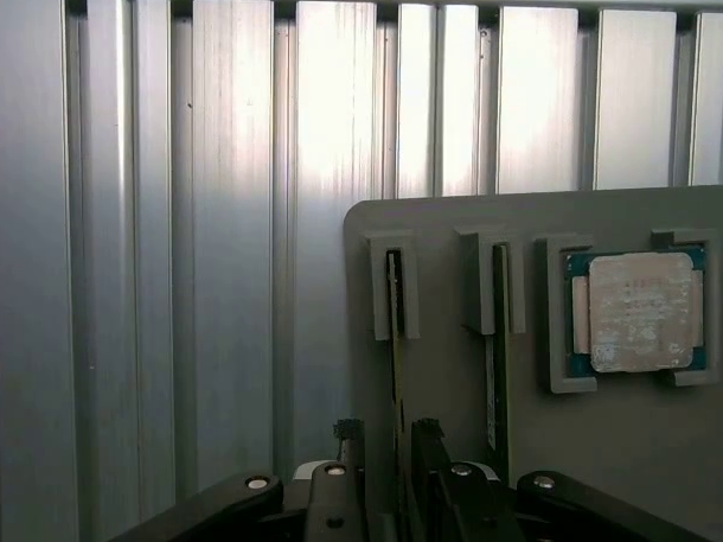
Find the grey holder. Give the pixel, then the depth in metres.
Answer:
(461, 394), 0.179 metres

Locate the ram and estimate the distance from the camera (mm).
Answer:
(395,331), 158 mm

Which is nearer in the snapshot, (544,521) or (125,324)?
(544,521)

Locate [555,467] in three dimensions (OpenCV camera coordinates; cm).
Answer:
(7.7, 7.8, 18.1)

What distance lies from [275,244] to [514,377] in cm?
10.7

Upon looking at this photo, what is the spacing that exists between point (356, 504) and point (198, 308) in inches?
4.70

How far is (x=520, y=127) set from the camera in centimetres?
18.6

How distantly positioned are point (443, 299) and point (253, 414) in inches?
3.49

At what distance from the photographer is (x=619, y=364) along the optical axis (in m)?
0.17

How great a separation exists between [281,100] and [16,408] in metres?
0.16

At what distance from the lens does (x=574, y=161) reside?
0.19 meters

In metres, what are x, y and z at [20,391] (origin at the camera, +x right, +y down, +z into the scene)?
(-0.136, 0.048, 0.184)

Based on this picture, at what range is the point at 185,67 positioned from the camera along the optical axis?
0.18 metres

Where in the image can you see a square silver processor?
[637,313]

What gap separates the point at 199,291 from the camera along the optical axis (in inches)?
7.26

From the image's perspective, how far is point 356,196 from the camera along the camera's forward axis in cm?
18.4

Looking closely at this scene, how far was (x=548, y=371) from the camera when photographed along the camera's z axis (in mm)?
174

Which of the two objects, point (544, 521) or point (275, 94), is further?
point (275, 94)

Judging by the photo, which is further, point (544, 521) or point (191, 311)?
point (191, 311)

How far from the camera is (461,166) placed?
0.18 meters
